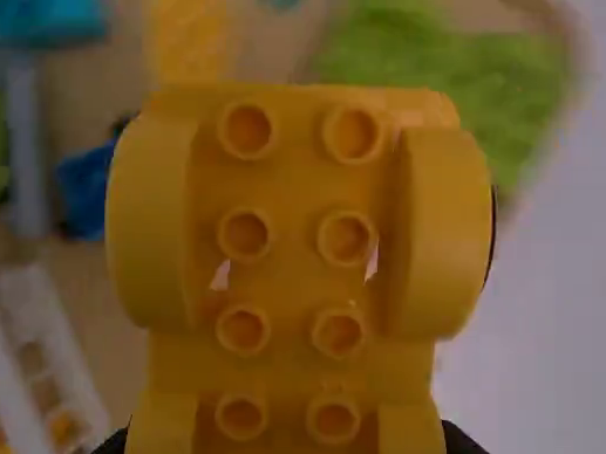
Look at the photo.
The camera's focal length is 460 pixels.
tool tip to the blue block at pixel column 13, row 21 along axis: 0.137 m
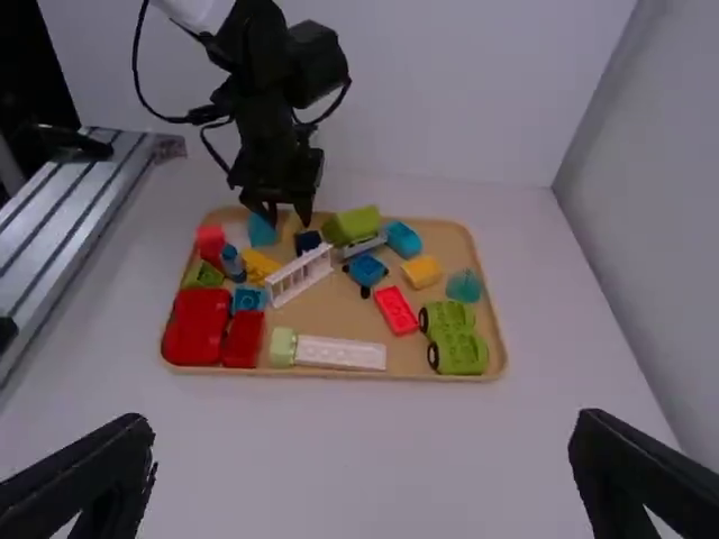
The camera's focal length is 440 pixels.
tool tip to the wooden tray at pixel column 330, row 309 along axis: 0.384 m
